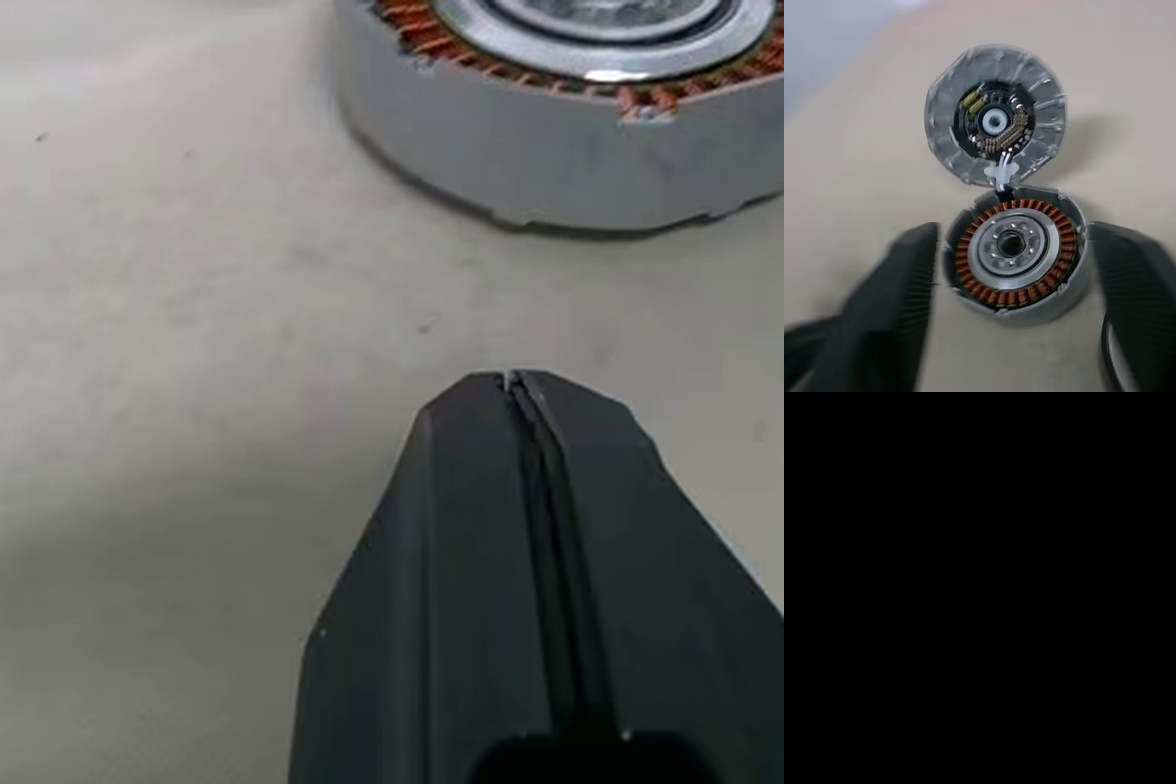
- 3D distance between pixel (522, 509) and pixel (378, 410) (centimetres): 6.9
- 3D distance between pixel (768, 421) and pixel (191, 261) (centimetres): 8.6
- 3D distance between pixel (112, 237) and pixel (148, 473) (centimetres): 4.6
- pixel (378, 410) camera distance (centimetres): 14.3
